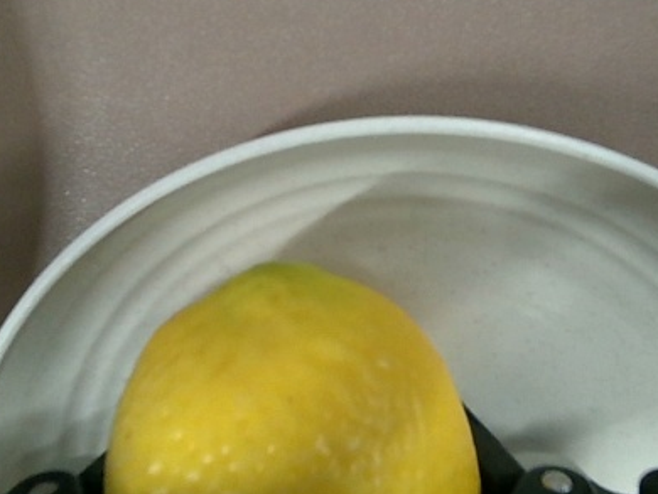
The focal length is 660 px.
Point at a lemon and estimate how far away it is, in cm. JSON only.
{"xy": [291, 429], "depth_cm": 9.6}
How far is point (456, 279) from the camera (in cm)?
13.7
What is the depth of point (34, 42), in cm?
14.0
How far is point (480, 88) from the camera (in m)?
0.135
